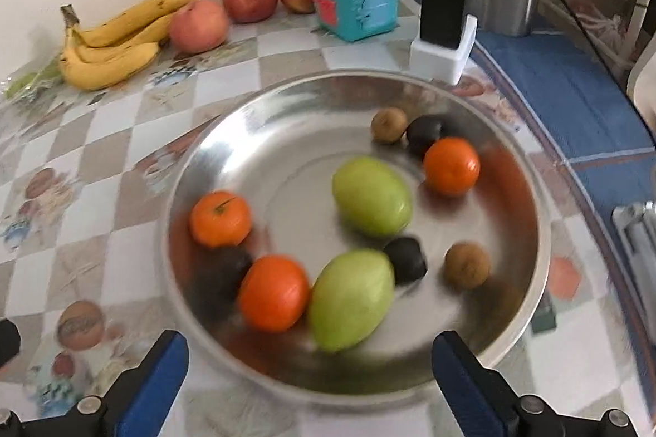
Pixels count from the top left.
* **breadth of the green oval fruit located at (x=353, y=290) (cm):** 3.7
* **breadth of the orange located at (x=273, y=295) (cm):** 3.4
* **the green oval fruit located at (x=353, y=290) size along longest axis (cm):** 5.5
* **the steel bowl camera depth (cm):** 24.8
